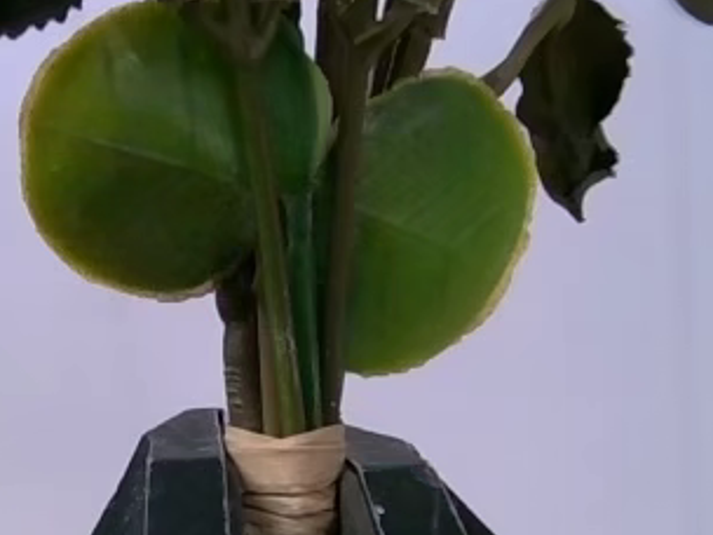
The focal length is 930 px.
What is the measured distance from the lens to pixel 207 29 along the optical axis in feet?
0.26

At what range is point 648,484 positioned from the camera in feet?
1.96

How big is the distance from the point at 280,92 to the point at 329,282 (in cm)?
1.7

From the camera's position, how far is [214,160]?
0.267 feet

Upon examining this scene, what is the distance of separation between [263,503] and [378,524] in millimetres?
12

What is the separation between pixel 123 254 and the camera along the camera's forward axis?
0.271 feet

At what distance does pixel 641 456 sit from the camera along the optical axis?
59.5 cm

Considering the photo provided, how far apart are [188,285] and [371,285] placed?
1.7 centimetres

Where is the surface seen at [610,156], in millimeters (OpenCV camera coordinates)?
(30, -13, 121)

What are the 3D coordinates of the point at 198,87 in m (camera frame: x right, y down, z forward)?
(-0.014, -0.015, 0.081)

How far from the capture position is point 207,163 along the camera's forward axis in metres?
0.08

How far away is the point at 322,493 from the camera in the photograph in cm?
8.3

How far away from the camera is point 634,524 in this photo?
1.974ft

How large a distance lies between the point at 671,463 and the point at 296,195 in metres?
0.56

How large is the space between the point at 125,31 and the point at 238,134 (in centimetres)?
1.3

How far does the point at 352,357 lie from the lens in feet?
0.28

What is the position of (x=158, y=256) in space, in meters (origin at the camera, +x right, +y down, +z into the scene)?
(-0.018, -0.001, 0.082)
